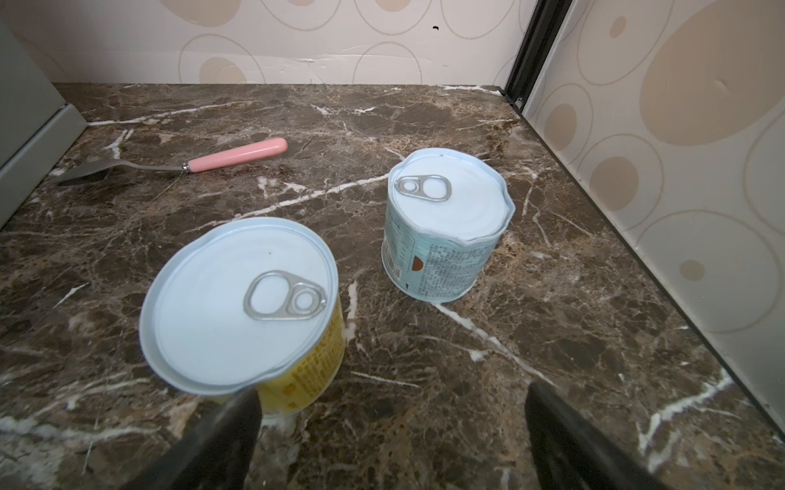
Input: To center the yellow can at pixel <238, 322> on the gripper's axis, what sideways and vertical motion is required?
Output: Translate 6.0 centimeters left and 1.2 centimeters up.
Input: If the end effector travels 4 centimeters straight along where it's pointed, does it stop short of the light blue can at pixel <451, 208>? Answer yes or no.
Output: Yes.
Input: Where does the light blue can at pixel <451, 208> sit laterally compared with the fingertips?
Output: I'd say 3.5 centimeters right.
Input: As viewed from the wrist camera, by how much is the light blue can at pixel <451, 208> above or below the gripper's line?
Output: About 3.4 centimeters up.
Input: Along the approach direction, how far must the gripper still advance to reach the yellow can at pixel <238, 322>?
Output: Approximately 2.3 centimeters.
